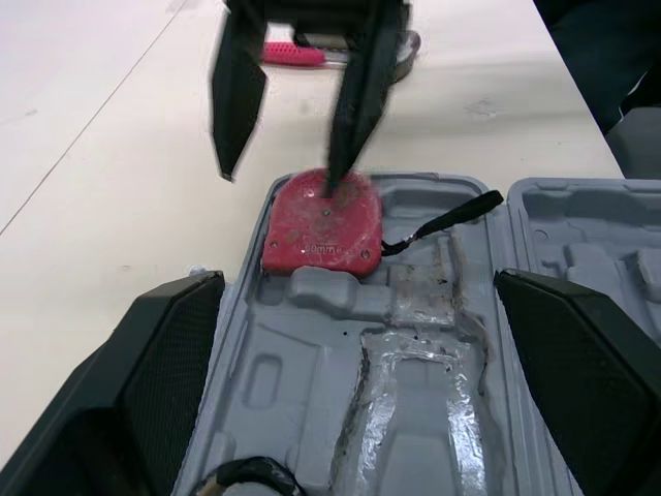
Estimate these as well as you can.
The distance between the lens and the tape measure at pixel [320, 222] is 21.3 centimeters.
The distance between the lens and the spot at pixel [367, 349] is 18.0 centimeters.
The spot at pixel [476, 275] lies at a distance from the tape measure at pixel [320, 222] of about 8.2 centimeters.
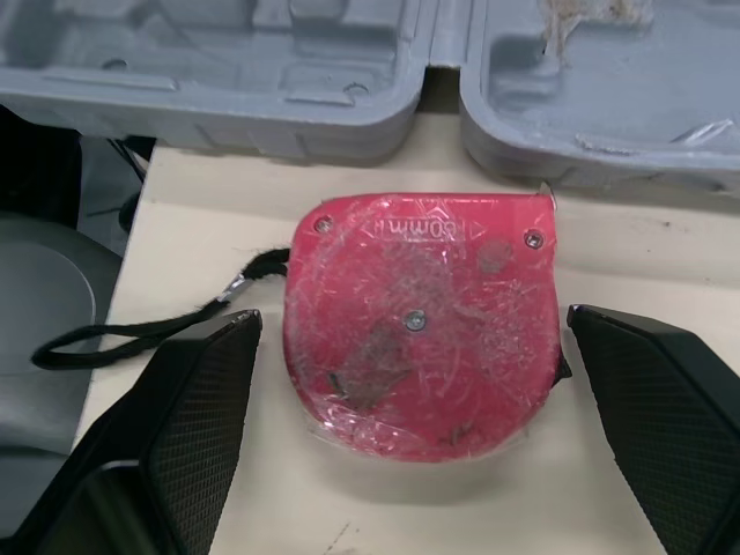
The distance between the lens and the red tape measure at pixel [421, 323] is 8.7 centimeters.
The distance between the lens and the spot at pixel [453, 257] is 9.0 centimeters.
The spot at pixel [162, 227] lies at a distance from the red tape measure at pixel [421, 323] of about 7.2 centimeters.
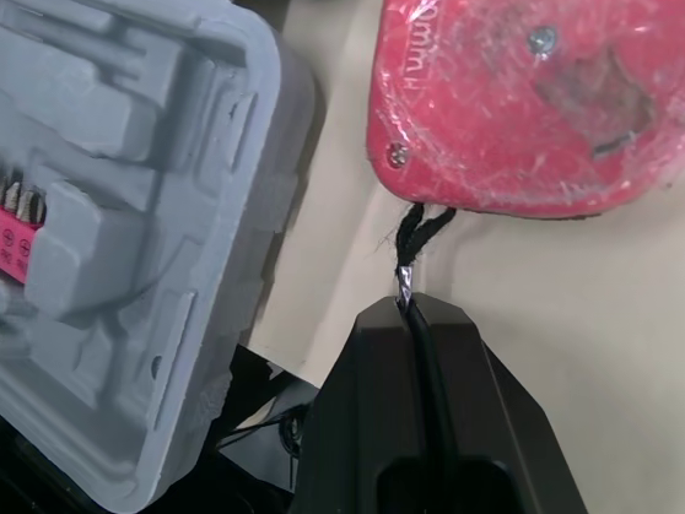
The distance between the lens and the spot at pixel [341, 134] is 10.6 centimeters.
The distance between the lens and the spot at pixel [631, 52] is 6.9 centimeters.
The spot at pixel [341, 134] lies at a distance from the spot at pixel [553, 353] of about 6.3 centimeters.
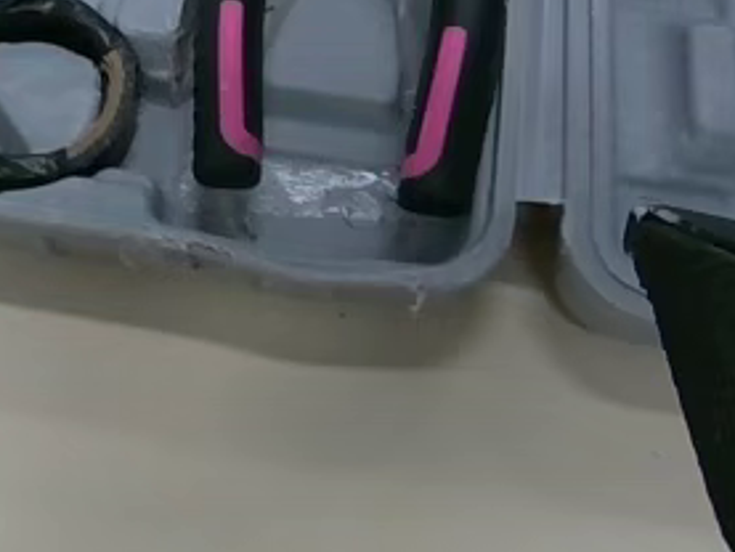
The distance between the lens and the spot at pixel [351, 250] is 19.1 centimeters.
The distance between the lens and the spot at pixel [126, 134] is 19.2 centimeters.
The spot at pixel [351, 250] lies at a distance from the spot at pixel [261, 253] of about 2.2 centimeters.
